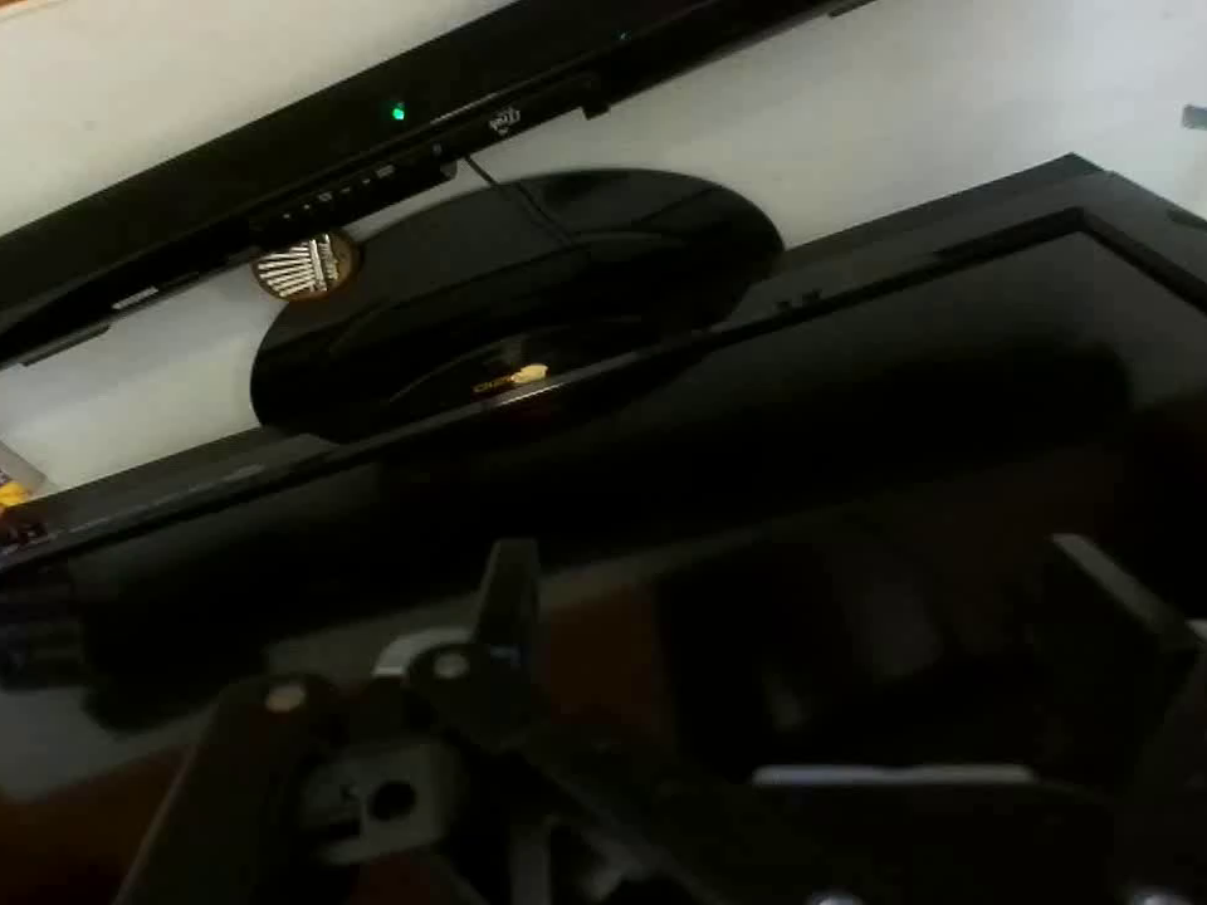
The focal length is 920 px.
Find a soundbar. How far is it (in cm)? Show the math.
Position in the image: (367, 142)
Edges: (303, 99), (355, 219)
Span in pixels = √((355 - 303)² + (219 - 99)²) = 131 px
Real span ≈ 7.7 cm
Distance from the camera = focal length × real span / span in pixels = 920 × 7.7 / 131 = 54.1 cm
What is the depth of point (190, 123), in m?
0.592
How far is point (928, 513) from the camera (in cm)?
37.7
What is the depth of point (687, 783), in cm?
8.8
